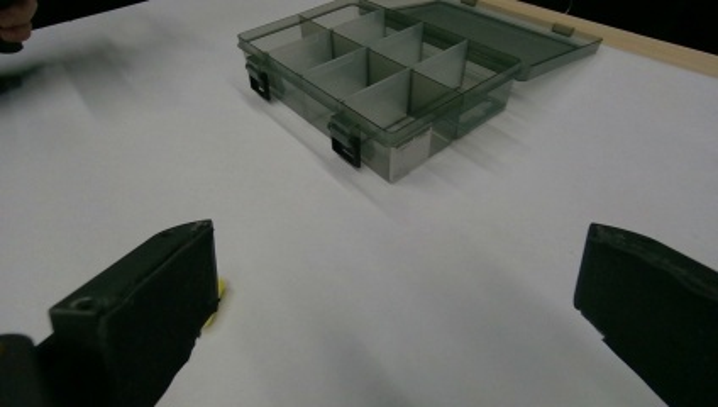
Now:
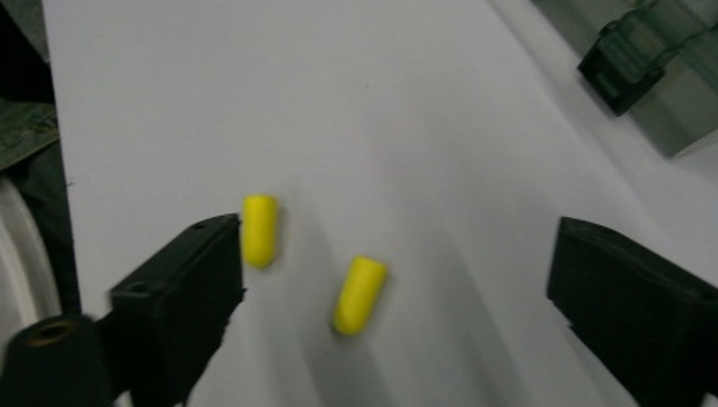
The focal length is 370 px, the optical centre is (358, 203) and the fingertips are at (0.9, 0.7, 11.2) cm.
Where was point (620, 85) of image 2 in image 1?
[348, 150]
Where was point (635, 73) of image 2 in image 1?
[348, 142]
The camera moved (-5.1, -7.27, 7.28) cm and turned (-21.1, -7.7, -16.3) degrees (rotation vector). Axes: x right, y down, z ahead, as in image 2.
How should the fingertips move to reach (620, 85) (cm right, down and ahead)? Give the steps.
Same point in image 1: (348, 150)
Lens distortion: small
Corrected for the turn = (348, 150) rotated by (21.1, 7.7, 16.3) degrees = (439, 3)
Shift in x = 439 - 620 = -181 px
Pixels from centre = 439 - 358 = 81 px
Depth = (focal length * move right - pixels from centre * move ahead) / shift = (370 * (-5.1) - 81 * 7.28) / (-181) = (-1887 - 589.68) / (-181) = -2476.68 / (-181) = 13.7 cm
Right of the camera = (x - centre x) * depth / focal length = (620 - 358) * 13.7 / 370 = 9.7 cm
Down from the camera = (y - centre y) * depth / focal length = (85 - 203) * 13.7 / 370 = -4.4 cm
Offset = (right, down, depth) - fingertips = (9.7, -4.4, 13.7) - (0.9, 0.7, 11.2) = (8.8, -5.1, 2.5) cm
Between the fingers? no
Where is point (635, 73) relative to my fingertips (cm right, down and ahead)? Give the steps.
Same point in image 1: (348, 142)
Lens distortion: small
Corrected for the turn = (348, 142) rotated by (21.1, 7.7, 16.3) degrees = (442, -7)
Shift in x = 442 - 635 = -193 px
Pixels from centre = 442 - 358 = 84 px
Depth = (focal length * move right - pixels from centre * move ahead) / shift = (370 * (-5.1) - 84 * 7.28) / (-193) = (-1887 - 611.52) / (-193) = -2498.52 / (-193) = 12.9 cm
Right of the camera: about 9.8 cm
Down from the camera: about -4.6 cm
Offset = (right, down, depth) - fingertips = (9.8, -4.6, 12.9) - (0.9, 0.7, 11.2) = (8.9, -5.3, 1.7) cm
Between the fingers? no
